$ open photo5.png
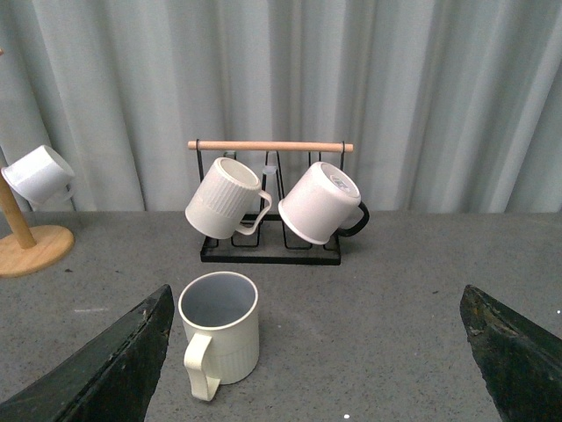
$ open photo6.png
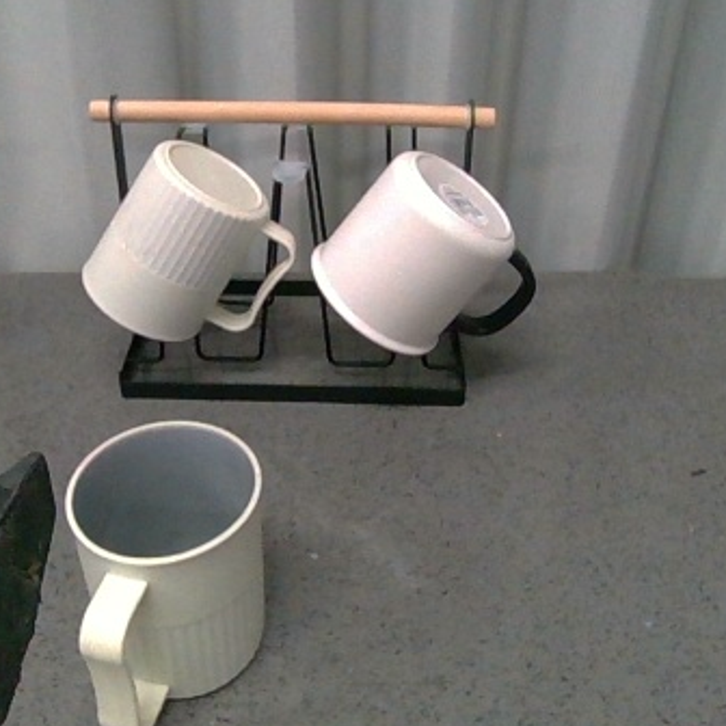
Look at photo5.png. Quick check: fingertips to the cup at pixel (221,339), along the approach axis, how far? 15.4cm.
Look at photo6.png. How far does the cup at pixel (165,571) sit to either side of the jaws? Left by 6.7cm.
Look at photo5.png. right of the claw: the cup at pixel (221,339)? No.
